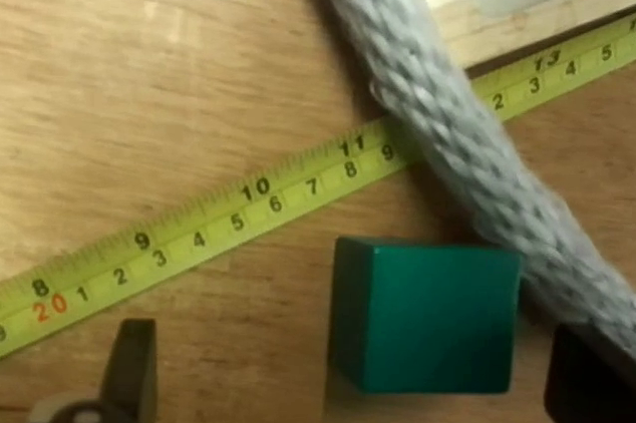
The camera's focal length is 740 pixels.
the green block located at (421,297) width estimate:
40 mm
camera-to-green block located at (421,297) distance:
154 mm
the extended tape measure located at (34,304) depth value:
165 mm
